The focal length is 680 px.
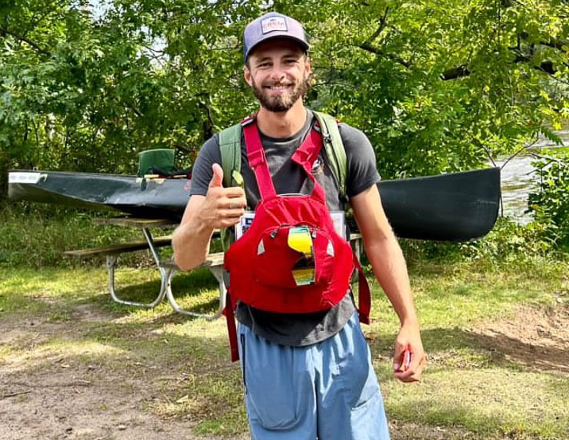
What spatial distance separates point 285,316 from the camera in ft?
6.07

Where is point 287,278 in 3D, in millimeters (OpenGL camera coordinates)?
(7, -151, -1745)

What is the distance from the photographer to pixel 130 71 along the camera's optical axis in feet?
29.5

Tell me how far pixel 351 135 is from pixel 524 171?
15536mm

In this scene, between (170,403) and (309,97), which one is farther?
(309,97)

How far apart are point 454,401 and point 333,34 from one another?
613 cm

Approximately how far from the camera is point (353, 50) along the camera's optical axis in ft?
29.2

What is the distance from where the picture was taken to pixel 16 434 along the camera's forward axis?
374 centimetres

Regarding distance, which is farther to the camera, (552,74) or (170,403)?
(552,74)

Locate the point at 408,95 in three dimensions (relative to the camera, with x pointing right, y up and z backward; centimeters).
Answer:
(146, 146, -815)

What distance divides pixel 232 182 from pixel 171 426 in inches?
91.2

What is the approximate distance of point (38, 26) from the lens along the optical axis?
411 inches

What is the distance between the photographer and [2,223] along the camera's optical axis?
10.5 metres

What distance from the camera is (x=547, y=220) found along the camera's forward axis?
27.9ft

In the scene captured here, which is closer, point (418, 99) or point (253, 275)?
point (253, 275)

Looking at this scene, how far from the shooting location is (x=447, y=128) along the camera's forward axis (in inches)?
312

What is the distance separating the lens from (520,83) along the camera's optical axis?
603 cm

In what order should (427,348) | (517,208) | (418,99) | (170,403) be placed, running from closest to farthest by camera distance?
(170,403)
(427,348)
(418,99)
(517,208)

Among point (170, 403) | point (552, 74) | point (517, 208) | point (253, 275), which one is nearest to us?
point (253, 275)

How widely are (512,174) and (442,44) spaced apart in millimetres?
8465

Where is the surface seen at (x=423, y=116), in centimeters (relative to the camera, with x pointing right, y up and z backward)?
(161, 120, -801)

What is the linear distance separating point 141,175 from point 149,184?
0.46 ft

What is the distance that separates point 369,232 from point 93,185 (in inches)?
238
